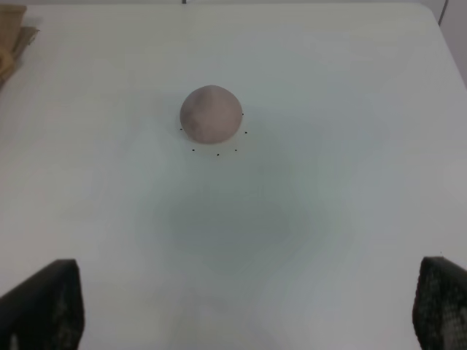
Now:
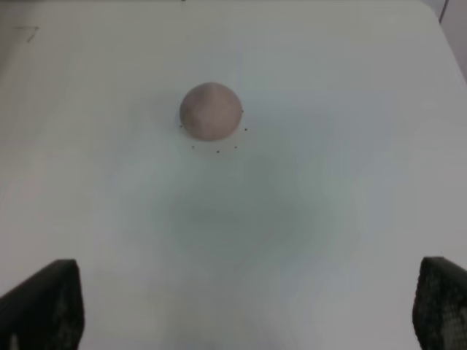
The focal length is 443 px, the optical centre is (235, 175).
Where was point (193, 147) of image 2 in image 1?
[193, 150]
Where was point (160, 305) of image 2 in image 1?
[159, 308]
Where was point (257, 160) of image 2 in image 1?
[257, 163]
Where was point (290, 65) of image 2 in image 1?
[290, 69]
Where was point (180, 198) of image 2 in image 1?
[180, 201]
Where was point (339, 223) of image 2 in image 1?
[339, 226]
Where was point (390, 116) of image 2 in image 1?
[389, 119]
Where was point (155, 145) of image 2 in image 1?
[156, 148]
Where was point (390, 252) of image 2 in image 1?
[389, 256]
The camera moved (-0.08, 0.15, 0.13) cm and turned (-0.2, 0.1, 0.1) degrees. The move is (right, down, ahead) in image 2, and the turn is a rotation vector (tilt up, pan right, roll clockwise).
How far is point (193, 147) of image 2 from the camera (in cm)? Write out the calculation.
Match in image 1: (193, 150)
Lens distortion: small
Without the rotation = (193, 150) rotated by (0.2, -0.1, -0.1) degrees = (192, 149)
Disparity in y = 149 - 147 = 2 px, too small to triangulate
Depth by eye ~ 49.8 cm
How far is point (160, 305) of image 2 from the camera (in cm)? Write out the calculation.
Match in image 1: (159, 308)
Lens distortion: small
Without the rotation = (159, 308) rotated by (0.2, -0.1, -0.1) degrees = (159, 306)
Disparity in x = 159 - 160 = -1 px, too small to triangulate
Depth by eye ~ 38.1 cm
